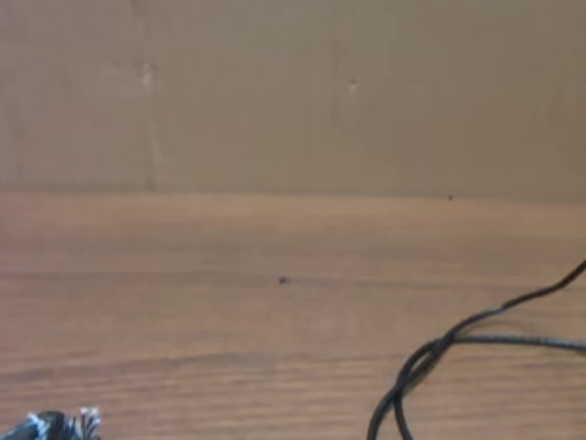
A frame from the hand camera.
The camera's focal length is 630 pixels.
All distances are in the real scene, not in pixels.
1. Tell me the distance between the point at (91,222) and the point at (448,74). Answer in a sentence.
Taking depth into account, the point at (91,222) and the point at (448,74) are 0.350 m apart.
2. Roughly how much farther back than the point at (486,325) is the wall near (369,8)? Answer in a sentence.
The depth gap between the point at (486,325) and the farther wall near (369,8) is 0.136 m.
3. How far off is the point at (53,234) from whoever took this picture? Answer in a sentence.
The depth of the point at (53,234) is 0.569 m.
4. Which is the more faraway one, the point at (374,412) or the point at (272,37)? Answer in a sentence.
In terms of distance to the camera, between the point at (374,412) and the point at (272,37) the larger belongs to the point at (272,37).
